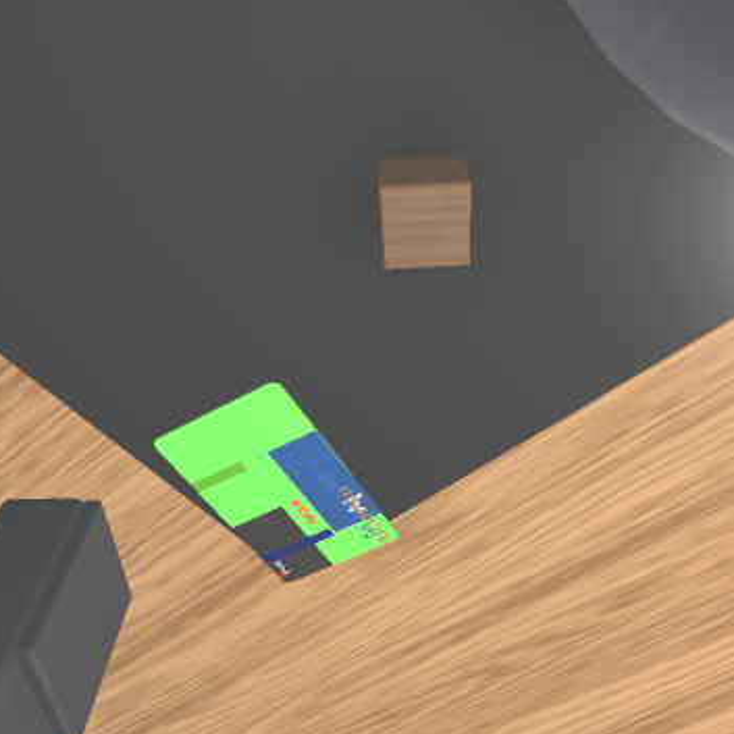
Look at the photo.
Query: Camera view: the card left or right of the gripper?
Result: left
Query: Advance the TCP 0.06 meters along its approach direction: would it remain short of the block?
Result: Yes.
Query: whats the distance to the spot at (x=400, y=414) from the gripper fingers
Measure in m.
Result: 0.156
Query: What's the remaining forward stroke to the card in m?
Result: 0.129
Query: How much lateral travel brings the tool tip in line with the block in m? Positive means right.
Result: -0.003
